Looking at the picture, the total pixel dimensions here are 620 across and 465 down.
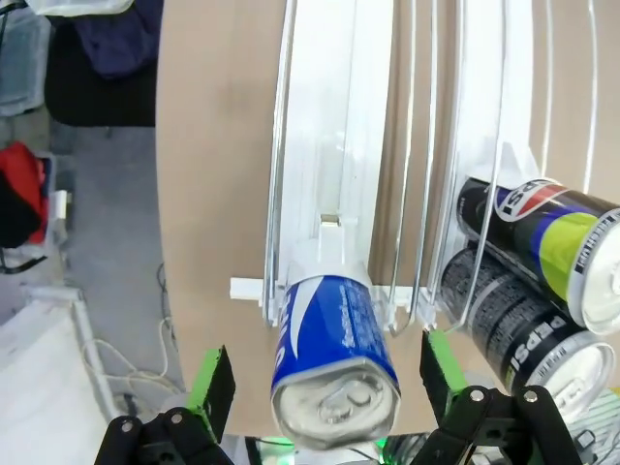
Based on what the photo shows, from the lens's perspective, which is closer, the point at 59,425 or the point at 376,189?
the point at 376,189

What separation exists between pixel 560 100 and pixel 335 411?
28.5 centimetres

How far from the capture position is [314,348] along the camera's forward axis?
0.415 feet

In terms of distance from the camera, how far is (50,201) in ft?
3.21

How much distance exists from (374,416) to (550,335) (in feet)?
0.30

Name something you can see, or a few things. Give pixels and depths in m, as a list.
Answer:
- black cans [542, 242]: 0.135 m
- blue can [333, 353]: 0.121 m
- rack [319, 145]: 0.227 m

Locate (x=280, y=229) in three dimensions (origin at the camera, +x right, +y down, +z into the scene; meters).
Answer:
(-0.026, -0.015, 0.242)

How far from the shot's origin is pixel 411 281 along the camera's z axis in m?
0.26

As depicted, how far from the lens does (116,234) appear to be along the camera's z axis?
1179mm

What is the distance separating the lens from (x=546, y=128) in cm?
22.9

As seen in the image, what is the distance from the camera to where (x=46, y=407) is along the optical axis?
1019mm

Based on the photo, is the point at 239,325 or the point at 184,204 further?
the point at 239,325

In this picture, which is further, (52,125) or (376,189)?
(52,125)

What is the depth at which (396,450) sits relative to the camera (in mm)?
471

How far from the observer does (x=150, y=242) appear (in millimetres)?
1191

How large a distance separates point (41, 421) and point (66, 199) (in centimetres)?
89.6

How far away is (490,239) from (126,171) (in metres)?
1.24

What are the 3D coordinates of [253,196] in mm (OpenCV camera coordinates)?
(-45, -38, 240)
